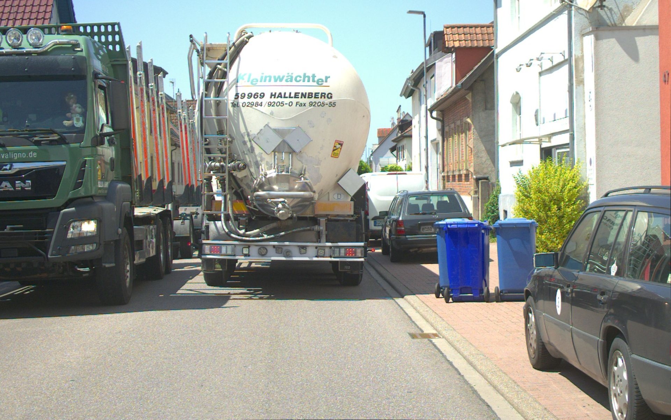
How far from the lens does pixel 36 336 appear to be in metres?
12.6

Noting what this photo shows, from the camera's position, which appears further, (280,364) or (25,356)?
(25,356)

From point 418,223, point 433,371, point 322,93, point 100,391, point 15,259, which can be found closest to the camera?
point 100,391

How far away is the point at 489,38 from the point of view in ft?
135

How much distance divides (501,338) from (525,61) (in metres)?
17.5

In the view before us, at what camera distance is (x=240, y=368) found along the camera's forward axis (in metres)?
10.1

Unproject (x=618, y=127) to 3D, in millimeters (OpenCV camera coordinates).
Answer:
(5043, -1368, 21193)

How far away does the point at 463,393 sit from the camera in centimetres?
900

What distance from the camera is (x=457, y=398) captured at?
8.71m

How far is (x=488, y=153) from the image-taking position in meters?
36.4

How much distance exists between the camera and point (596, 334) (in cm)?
752

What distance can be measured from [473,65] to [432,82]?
41.9ft

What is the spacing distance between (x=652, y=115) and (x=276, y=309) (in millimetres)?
9229

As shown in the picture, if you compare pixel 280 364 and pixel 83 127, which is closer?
pixel 280 364

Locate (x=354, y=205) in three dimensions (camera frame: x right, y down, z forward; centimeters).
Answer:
(30, 0, 1681)

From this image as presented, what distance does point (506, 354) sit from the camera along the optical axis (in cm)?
1070

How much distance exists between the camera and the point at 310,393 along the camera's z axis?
888 cm

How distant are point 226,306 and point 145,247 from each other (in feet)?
7.03

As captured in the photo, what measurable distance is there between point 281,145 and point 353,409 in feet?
26.6

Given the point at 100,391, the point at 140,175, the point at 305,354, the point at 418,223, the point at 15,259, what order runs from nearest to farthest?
the point at 100,391 → the point at 305,354 → the point at 15,259 → the point at 140,175 → the point at 418,223

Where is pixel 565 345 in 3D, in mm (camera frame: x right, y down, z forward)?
(1684, 1001, 8666)

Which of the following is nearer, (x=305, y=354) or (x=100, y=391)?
(x=100, y=391)

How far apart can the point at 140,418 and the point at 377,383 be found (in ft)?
7.37
